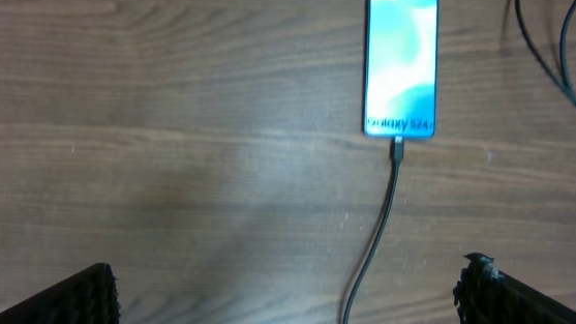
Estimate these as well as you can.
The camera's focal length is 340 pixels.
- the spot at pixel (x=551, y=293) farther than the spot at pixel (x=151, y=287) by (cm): 5.8
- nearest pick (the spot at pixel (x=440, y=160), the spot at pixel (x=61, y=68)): spot at pixel (x=61, y=68)
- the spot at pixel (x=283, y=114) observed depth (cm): 33.8
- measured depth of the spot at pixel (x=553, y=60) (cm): 38.2
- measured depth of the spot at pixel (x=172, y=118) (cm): 32.3
